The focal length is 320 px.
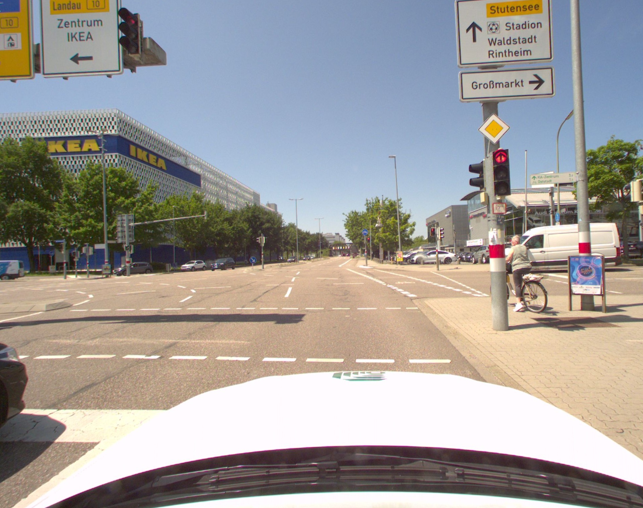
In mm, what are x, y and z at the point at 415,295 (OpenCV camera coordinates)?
(3094, 1331, 10270)

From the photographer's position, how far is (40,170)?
1994 inches

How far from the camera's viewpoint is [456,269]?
72.2 ft

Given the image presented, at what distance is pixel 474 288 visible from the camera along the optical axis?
11481 mm

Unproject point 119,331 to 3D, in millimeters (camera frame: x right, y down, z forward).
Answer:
(-3867, 1482, 6804)

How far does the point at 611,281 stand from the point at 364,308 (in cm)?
1052

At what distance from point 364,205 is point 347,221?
4865mm

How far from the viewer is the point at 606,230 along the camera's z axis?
49.6 ft

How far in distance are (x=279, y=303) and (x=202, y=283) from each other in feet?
31.3

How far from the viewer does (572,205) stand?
3824 cm

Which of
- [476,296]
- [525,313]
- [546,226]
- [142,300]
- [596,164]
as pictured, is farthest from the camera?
[596,164]

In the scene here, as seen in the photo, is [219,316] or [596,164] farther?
[596,164]

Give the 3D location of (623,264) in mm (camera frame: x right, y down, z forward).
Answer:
(15372, 547, 14959)

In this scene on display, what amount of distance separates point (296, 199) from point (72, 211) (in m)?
31.4

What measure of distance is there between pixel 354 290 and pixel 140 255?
67653mm

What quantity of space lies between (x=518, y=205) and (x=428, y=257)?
18.2m

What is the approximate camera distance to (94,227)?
4450 centimetres

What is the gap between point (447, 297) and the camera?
31.5 feet

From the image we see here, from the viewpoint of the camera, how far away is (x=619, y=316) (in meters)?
6.07

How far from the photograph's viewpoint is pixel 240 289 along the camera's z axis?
1413cm

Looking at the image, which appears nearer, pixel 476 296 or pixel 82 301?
pixel 476 296

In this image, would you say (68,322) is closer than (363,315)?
No

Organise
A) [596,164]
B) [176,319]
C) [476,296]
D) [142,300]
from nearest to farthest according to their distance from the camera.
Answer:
[176,319], [476,296], [142,300], [596,164]
